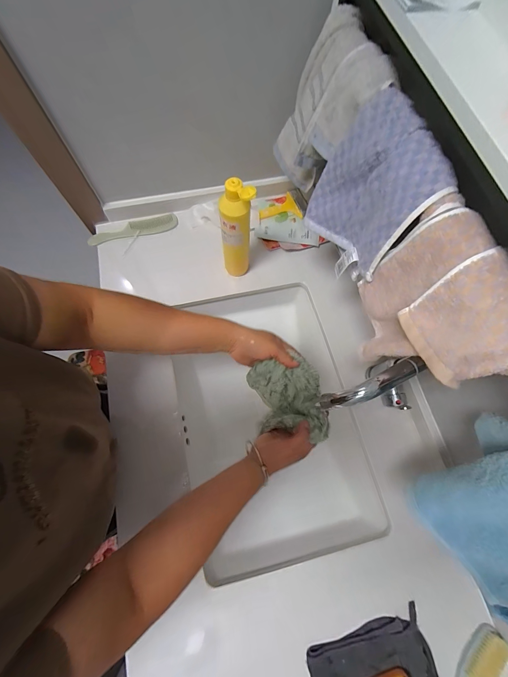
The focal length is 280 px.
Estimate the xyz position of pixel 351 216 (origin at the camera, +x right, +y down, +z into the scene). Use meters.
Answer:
(0.144, -0.181, 0.411)

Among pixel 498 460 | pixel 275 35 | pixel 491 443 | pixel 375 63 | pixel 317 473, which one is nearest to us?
pixel 498 460

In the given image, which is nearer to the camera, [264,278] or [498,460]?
[498,460]

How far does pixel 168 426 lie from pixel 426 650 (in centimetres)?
55.6

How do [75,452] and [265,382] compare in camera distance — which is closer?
[75,452]

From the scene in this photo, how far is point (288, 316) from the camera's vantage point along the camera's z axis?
713mm

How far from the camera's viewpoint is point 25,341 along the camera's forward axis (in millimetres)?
275

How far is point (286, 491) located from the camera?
0.623 meters

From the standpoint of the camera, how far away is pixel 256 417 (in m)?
0.637

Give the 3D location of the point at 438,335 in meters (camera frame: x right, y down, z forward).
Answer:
(0.186, -0.003, 0.281)

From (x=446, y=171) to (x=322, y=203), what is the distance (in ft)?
0.573

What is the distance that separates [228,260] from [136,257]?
0.242 metres

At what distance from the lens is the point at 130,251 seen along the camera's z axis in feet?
2.195

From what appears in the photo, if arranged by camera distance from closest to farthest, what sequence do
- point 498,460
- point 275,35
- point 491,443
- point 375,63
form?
point 498,460 → point 491,443 → point 375,63 → point 275,35

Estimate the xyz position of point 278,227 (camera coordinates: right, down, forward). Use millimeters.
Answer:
(61, -278, 693)

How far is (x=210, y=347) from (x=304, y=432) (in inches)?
7.67

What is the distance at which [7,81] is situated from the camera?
0.416m

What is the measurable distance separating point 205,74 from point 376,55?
12.18 inches

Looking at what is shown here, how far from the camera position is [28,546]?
0.236m

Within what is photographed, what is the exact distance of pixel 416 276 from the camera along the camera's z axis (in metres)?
0.319

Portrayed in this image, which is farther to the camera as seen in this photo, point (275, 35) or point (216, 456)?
point (216, 456)

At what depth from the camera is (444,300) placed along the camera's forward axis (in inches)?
11.05

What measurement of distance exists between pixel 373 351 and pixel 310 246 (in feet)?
1.327
